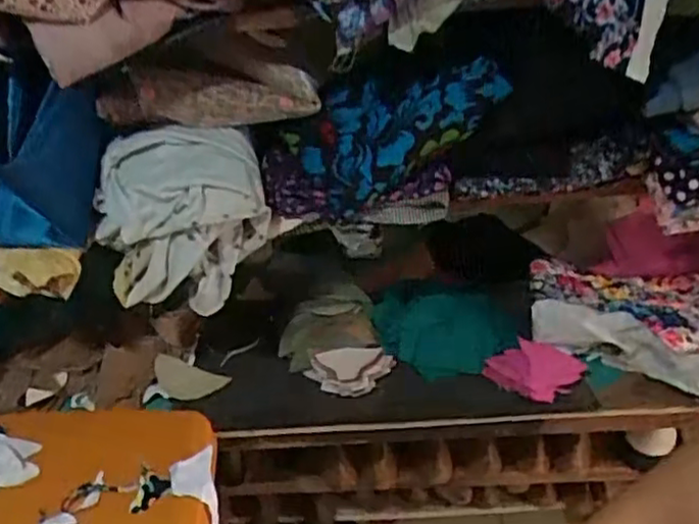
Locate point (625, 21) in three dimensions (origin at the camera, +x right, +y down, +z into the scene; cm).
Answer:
(25.1, -22.0, 64.8)

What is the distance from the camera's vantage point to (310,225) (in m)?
0.792

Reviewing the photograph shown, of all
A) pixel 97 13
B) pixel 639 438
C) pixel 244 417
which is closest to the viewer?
pixel 97 13

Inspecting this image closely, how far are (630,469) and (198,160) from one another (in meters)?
0.783

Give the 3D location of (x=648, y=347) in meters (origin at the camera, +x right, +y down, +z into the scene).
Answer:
(0.381, 0.109, 0.907)

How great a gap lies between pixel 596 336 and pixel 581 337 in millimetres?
18

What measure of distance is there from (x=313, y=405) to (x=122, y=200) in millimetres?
359

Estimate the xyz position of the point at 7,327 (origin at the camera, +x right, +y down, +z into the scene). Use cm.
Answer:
(-54.2, 10.4, 105.9)

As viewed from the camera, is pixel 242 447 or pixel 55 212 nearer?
pixel 55 212

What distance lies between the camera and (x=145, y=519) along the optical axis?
2.185 ft

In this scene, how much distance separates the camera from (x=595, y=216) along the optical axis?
1.126 meters

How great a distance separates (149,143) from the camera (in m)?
0.780

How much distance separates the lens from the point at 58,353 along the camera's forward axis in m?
0.973

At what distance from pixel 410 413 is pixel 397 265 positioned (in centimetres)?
37.7

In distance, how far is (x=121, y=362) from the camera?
0.979 m

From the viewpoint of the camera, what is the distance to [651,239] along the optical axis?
1121 mm

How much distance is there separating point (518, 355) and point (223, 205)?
44.0 cm

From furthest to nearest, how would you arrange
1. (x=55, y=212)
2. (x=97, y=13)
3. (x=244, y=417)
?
(x=244, y=417) > (x=55, y=212) > (x=97, y=13)

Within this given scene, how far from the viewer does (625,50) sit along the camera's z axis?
659 millimetres

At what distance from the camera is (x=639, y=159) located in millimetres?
795

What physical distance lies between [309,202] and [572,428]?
452 millimetres

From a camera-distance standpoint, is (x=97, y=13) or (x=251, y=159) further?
(x=251, y=159)

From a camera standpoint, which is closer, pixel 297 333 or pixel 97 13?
pixel 97 13
